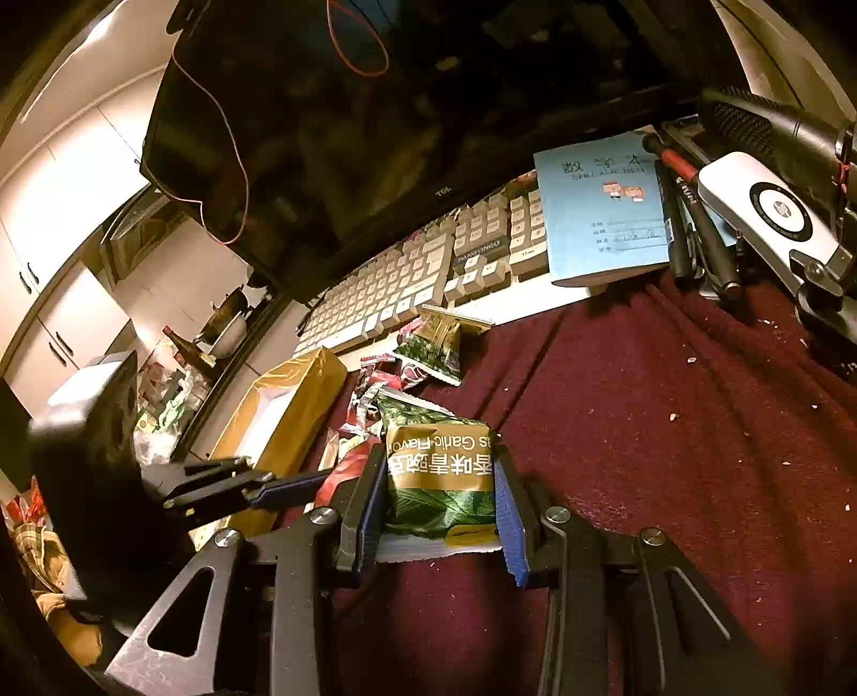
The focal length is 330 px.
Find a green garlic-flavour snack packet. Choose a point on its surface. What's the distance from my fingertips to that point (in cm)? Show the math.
Where the fingertips would meet: pixel (438, 458), depth ≈ 12.9 cm
Green garlic-flavour snack packet: pixel (438, 453), depth ≈ 10.4 cm
Ahead = object depth - fingertip depth = 10.4 - 12.9 = -2.5 cm
Right of the fingertips ≈ 0.0 cm
Down from the fingertips ≈ -0.9 cm
Straight-line distance = √(ahead² + right² + down²) = √((-2.5)² + 0.0² + (-0.9)²) = 2.7 cm
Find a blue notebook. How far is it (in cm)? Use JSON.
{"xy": [605, 231], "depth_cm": 16.9}
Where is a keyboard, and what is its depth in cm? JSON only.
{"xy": [489, 245], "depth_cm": 26.6}
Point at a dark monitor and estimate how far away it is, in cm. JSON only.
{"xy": [352, 160], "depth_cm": 30.9}
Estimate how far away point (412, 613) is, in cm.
12.3
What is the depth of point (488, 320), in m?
0.24
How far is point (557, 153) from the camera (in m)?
0.23
